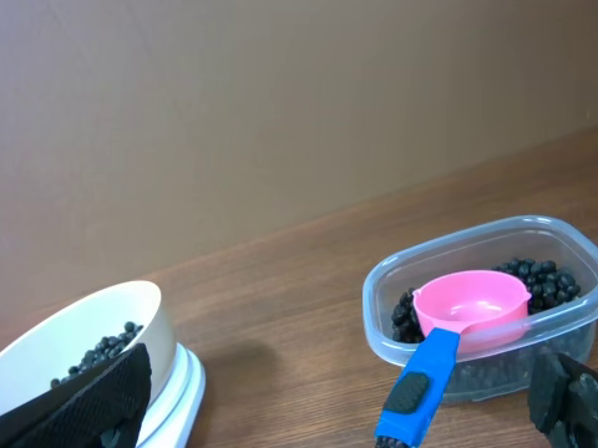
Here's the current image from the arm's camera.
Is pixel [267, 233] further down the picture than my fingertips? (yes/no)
No.
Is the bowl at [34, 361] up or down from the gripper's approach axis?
To aim directly at the bowl at [34, 361], the end effector must shift, in its own frame, down.
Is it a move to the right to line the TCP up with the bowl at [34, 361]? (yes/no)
no
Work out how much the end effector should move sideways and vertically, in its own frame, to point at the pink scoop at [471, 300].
To line the gripper up with the pink scoop at [471, 300] in its own frame, it should move 90 mm to the right and 103 mm down.
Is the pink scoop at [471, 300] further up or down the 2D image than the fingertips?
The pink scoop at [471, 300] is further up in the 2D image.
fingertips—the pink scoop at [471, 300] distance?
The distance from the fingertips to the pink scoop at [471, 300] is 221 mm.
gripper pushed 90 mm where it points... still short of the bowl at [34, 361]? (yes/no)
yes
